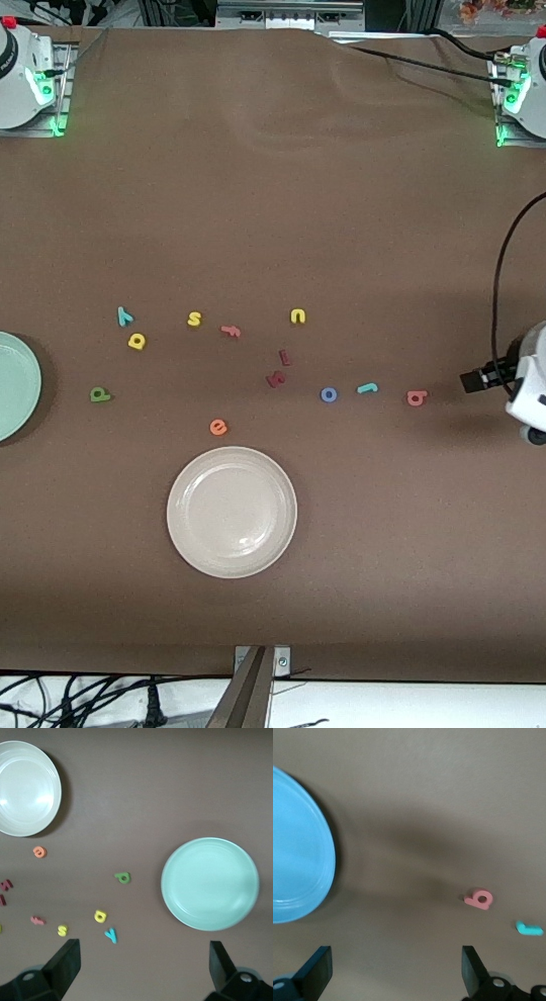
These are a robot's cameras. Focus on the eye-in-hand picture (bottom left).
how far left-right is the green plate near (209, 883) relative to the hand 11.9 cm right, more or less.
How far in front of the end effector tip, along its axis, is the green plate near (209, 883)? It's 31.7 cm.
